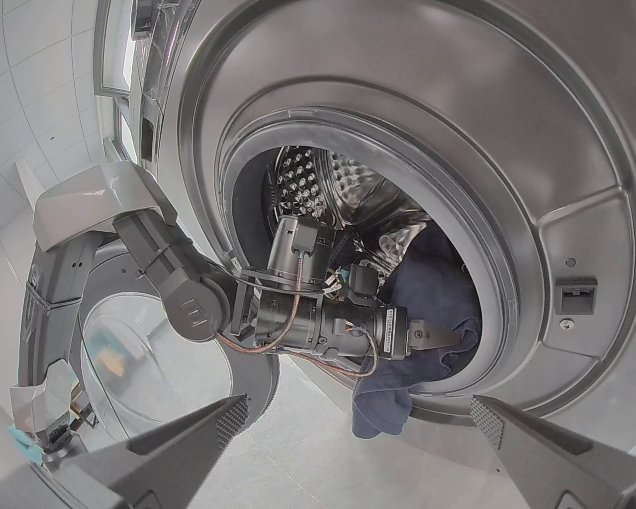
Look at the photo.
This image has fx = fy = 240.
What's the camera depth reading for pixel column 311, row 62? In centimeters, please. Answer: Approximately 10.9 cm.
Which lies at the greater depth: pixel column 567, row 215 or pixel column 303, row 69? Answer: Pixel column 303, row 69, it's more distant.
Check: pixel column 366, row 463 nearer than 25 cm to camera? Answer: no
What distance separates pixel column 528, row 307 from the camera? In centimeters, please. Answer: It's roughly 10.2 cm from the lens.
